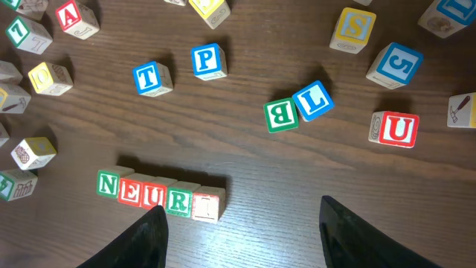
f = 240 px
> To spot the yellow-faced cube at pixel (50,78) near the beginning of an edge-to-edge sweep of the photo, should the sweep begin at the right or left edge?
left
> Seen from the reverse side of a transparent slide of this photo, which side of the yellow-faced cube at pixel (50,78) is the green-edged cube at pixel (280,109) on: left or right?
left
